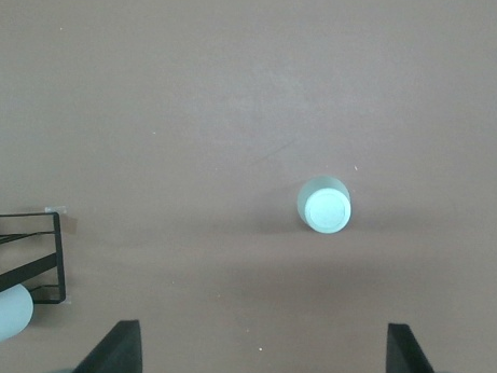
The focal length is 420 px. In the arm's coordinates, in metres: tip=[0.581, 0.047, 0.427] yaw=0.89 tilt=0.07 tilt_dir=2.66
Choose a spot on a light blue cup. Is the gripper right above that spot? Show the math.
Light blue cup: at (322, 196)
Spot straight below the gripper: (289, 209)
Offset right in the image ≈ 0.042 m
Offset up in the image ≈ 0.025 m
Image right, in the arm's axes = (cos(yaw), sin(yaw)) = (cos(0.89), sin(0.89)) = (0.629, 0.777)
Image up, in the arm's axes = (-sin(yaw), cos(yaw)) = (-0.777, 0.629)
Move = offset right × image right + offset up × image up = 0.042 × (0.629, 0.777) + 0.025 × (-0.777, 0.629) = (0.007, 0.048) m
Target = tip + move = (0.581, 0.047) + (0.007, 0.048) = (0.588, 0.095) m
Distance to move = √(0.007² + 0.048²) = 0.049 m
Lined up (within 0.02 m)? 0.049 ≥ 0.02, so no
